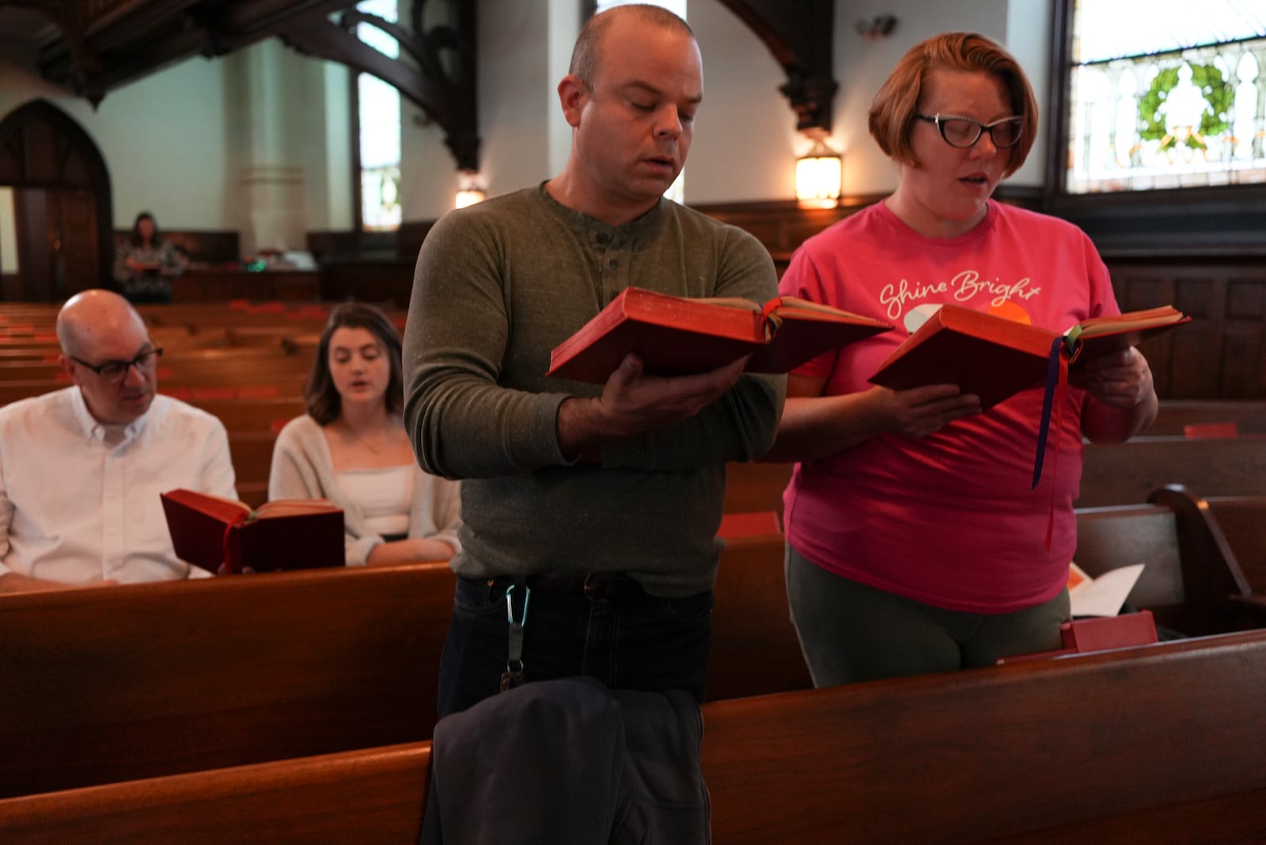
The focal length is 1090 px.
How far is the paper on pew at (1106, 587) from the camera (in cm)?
213.3
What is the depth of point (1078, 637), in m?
1.587
